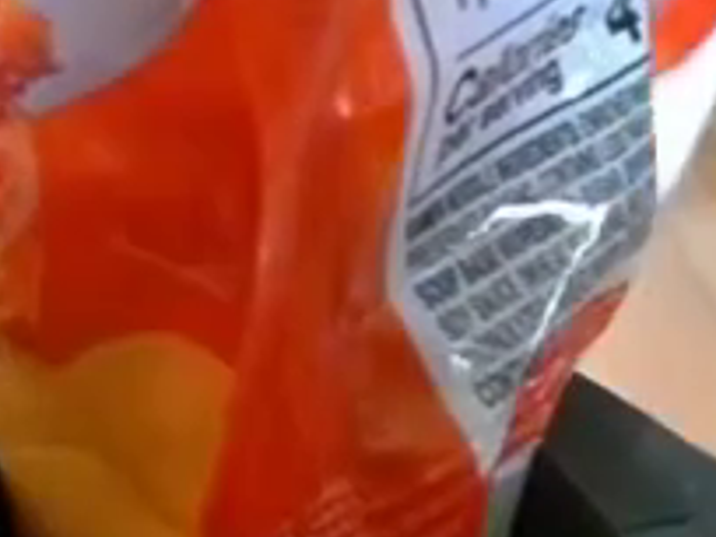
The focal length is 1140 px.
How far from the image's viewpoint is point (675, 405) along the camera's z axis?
0.38 m

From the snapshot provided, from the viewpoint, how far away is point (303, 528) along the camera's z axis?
7.2cm

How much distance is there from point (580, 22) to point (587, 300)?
0.02m

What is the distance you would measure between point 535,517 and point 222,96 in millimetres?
32

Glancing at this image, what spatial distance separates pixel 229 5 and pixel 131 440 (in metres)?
0.03

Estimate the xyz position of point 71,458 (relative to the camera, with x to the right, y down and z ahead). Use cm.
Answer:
(-1.8, 1.2, 7.3)

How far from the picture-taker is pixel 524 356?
0.07 metres

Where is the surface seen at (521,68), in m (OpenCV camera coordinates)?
(0.009, -0.012, 0.070)

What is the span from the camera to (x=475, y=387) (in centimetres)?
7.4

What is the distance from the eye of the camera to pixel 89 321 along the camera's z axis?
70mm

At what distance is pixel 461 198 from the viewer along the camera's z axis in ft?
0.23

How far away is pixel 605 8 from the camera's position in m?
0.07

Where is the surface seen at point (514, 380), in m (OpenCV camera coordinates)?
(0.009, 0.007, 0.075)

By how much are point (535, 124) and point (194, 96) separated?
2.0 centimetres

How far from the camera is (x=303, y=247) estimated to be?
0.217 ft

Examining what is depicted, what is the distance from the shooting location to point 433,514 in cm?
7.6

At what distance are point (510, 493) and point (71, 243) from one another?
0.102 feet
